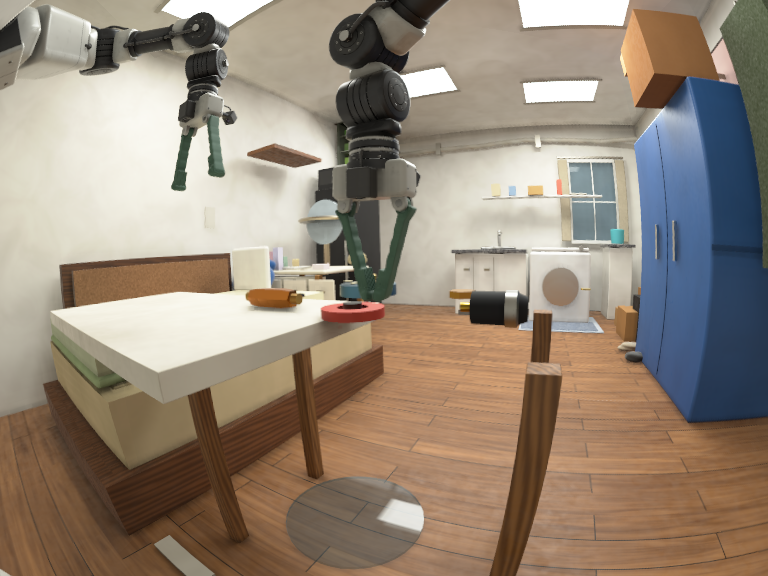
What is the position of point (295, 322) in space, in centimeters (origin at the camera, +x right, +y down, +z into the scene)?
(-15.7, 6.1, 58.8)

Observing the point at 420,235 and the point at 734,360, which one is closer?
the point at 734,360

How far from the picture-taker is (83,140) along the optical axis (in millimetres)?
1650

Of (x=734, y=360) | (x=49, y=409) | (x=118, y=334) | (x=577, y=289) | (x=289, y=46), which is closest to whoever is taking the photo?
(x=118, y=334)

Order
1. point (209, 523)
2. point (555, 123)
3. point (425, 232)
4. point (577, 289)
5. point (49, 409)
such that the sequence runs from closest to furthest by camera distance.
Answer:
point (209, 523)
point (49, 409)
point (577, 289)
point (555, 123)
point (425, 232)

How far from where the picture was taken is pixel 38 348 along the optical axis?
143.9 cm

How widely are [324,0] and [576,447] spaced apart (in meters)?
3.255

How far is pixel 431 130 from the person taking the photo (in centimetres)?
503.0

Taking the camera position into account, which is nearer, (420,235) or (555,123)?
(555,123)

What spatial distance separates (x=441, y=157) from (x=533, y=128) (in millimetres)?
1586

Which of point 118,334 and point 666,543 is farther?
point 666,543

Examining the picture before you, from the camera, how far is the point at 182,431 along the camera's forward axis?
103.9 cm

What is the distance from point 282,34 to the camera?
2.279 metres

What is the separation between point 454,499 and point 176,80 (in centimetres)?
365.0

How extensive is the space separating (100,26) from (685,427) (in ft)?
15.557

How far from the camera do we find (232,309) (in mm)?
742

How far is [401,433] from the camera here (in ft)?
5.254

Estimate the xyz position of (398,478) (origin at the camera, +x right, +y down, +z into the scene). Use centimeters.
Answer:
(5.9, 77.2, 122.9)

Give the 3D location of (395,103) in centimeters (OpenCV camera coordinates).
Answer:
(1.4, -22.3, 36.9)

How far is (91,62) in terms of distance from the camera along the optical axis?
401mm

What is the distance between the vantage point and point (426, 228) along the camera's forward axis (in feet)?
18.036

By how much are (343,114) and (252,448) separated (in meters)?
1.410

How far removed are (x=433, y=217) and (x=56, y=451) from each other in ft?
17.852
